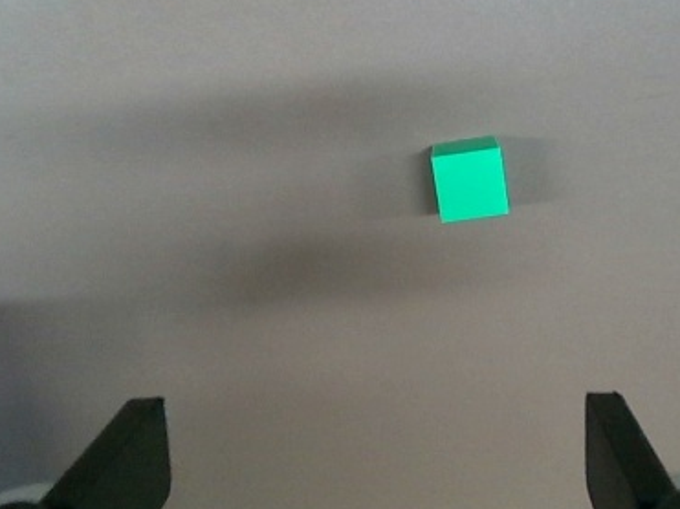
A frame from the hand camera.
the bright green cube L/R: Right
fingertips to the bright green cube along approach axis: 0.20m
